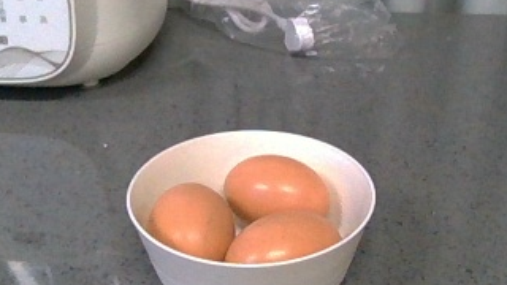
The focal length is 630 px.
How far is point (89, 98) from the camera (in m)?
0.508
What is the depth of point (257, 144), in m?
0.352
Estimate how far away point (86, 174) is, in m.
0.406
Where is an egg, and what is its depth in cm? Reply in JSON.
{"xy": [190, 219], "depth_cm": 29.2}
